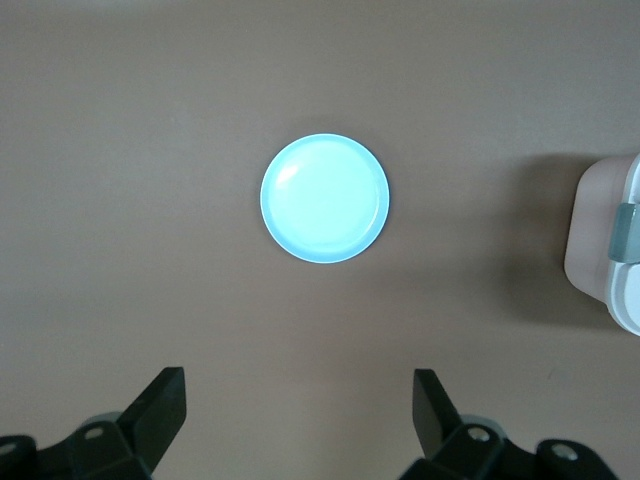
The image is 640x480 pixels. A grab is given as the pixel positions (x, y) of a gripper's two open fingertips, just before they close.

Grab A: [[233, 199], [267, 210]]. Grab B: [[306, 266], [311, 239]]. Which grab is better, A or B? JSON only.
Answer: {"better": "B", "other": "finger_hits_object"}

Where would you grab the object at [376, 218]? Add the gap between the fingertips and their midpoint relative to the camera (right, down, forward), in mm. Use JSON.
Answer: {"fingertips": [[267, 158], [294, 177]], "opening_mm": 48, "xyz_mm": [-62, -112, 570]}

